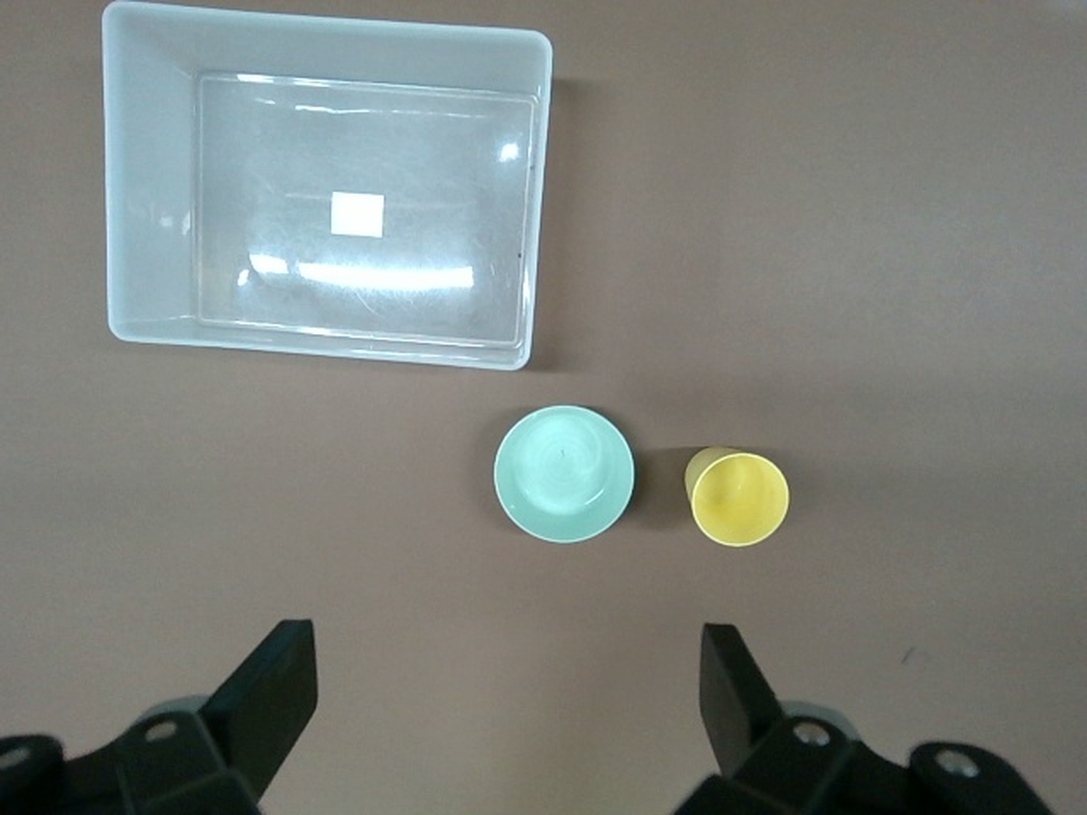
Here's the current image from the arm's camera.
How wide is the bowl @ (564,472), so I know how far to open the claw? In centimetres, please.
12.5 centimetres
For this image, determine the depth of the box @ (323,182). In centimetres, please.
57.2 centimetres
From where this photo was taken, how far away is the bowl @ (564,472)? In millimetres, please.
606 millimetres
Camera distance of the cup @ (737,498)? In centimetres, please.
58.0 centimetres
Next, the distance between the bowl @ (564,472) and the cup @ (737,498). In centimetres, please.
15.6 centimetres
